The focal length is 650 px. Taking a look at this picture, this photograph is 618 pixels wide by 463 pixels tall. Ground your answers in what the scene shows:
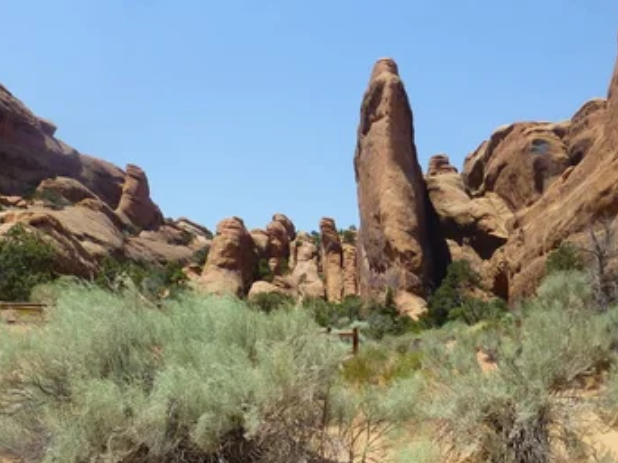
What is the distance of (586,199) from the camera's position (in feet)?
83.8

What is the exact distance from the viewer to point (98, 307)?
4.30m

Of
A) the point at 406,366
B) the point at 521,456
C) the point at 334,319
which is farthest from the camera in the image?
the point at 334,319

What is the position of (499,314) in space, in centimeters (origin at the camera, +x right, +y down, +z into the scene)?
(736, 319, 2436)

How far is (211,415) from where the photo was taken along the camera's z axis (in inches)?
137

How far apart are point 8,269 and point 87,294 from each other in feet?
79.2

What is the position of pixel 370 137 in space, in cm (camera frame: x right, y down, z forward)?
(413, -623, 4296)

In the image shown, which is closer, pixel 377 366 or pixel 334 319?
pixel 377 366

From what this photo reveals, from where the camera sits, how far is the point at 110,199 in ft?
247

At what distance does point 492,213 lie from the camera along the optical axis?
137 feet

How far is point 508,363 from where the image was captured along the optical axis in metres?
4.99

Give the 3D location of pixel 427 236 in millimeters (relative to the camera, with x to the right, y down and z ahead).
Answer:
(7830, 355, 41949)

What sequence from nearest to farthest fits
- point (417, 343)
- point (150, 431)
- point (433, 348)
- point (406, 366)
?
point (150, 431)
point (433, 348)
point (406, 366)
point (417, 343)

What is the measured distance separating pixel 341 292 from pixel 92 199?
28.2 metres

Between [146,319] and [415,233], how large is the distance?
35745 millimetres

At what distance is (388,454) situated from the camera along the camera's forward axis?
4536 mm

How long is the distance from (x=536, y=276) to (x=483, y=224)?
1456 centimetres

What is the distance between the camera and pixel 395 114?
4235 cm

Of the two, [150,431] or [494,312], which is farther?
[494,312]

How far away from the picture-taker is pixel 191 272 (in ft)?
184

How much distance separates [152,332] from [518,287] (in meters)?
27.1

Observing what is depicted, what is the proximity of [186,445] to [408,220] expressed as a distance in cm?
3642

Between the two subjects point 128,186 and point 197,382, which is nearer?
point 197,382
